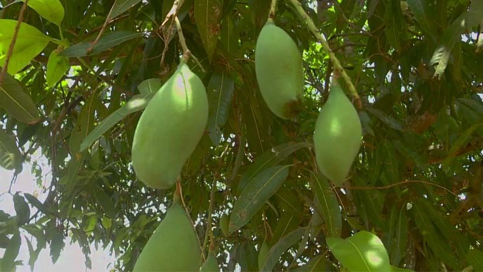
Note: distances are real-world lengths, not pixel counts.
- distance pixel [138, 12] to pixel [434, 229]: 0.77 m
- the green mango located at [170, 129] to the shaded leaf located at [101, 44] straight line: 0.49 m
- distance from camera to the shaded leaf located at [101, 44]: 1.21 m
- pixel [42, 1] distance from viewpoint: 1.13 m
